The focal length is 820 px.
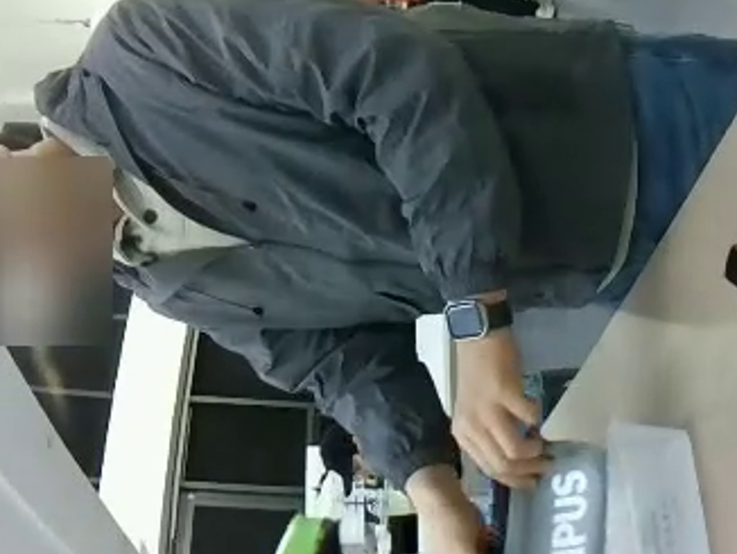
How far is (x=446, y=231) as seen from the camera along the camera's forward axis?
28.72 inches

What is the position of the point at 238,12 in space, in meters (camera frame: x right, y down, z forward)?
(-0.127, -0.248, 0.749)

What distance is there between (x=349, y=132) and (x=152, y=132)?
0.20 meters

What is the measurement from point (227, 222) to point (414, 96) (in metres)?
0.27

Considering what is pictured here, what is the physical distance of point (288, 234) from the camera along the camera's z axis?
871 millimetres

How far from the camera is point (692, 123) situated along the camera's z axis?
79.9 cm

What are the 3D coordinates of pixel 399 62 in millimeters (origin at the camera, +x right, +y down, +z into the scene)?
(24, -192, 721)

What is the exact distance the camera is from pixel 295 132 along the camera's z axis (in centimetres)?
80.7

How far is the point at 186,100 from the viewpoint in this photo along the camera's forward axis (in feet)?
2.60

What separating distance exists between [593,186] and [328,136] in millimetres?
274

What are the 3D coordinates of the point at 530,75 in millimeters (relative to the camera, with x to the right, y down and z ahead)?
(160, -205, 807)

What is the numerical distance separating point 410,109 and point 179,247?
1.061 feet

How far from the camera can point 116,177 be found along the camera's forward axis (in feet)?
2.78

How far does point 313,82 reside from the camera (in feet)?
2.47

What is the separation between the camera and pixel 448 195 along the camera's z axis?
72.3 cm

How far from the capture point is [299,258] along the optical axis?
894mm
